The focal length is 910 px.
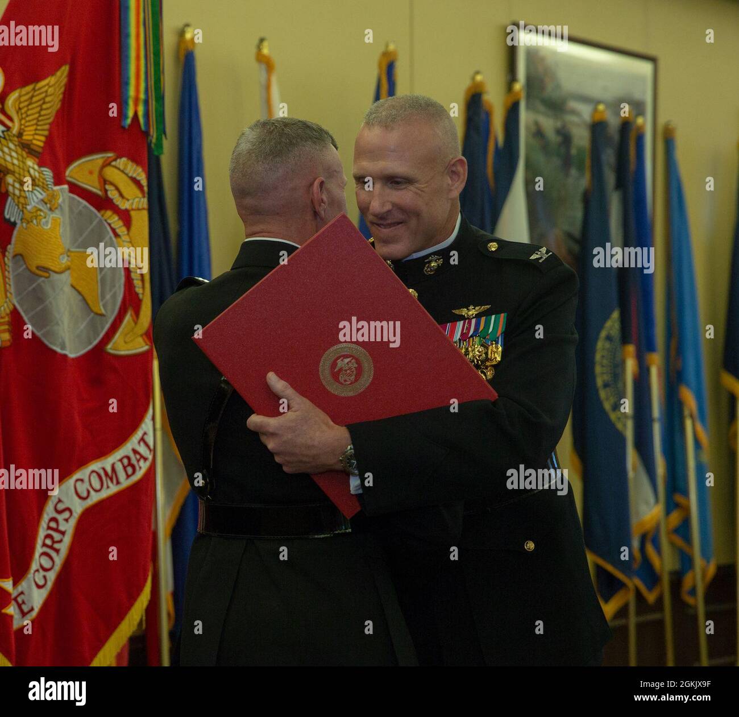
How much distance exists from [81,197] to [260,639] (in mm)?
1904

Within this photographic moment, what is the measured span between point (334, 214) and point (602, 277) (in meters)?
3.02

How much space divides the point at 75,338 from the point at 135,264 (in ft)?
1.05

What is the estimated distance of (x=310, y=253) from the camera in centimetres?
156

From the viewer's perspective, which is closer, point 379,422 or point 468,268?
point 379,422

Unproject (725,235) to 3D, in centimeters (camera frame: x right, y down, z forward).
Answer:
(216, -75, 555)

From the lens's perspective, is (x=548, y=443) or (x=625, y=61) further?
(x=625, y=61)

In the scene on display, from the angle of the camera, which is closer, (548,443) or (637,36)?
(548,443)

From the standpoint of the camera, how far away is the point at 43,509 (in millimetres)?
2967

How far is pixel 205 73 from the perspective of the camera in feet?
12.6

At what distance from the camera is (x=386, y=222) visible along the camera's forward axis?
2004 millimetres

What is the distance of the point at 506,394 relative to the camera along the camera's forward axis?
1.73m

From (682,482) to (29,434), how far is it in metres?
3.60

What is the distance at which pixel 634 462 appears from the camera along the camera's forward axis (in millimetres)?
4742

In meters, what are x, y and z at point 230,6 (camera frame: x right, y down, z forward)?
(-0.59, -1.49, 3.88)

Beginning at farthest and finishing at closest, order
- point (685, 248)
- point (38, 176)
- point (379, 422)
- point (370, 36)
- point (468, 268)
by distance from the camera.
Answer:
point (685, 248) → point (370, 36) → point (38, 176) → point (468, 268) → point (379, 422)

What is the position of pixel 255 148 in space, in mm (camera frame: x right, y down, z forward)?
(-217, -400, 1741)

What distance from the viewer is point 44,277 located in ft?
9.58

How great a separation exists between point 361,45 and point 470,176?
2.62ft

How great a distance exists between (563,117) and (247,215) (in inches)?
137

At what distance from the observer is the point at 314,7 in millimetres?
4102

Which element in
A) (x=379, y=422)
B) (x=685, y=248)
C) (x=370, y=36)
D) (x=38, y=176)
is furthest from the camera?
(x=685, y=248)

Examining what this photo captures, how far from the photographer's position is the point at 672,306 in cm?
510
